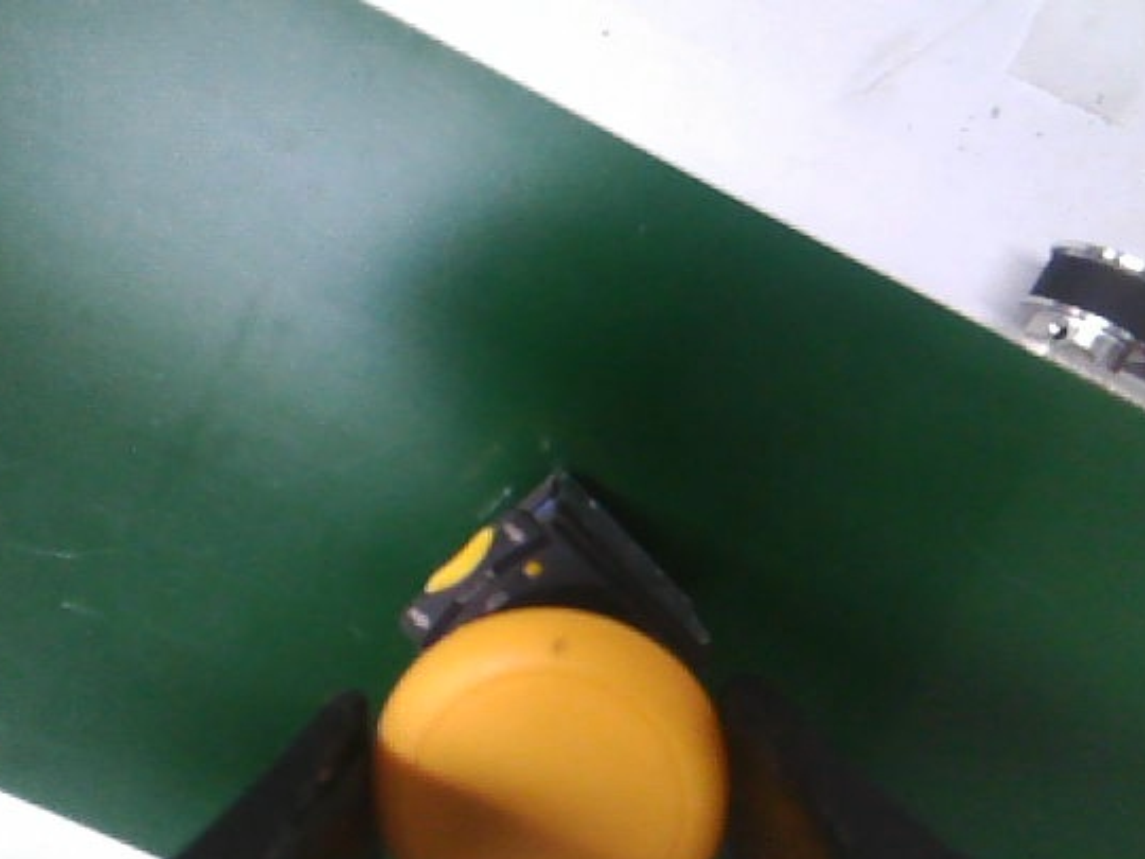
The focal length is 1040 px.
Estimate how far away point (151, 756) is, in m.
0.187
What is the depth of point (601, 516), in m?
0.163
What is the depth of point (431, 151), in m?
0.169
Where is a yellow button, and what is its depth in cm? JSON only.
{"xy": [552, 779], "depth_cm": 9.8}
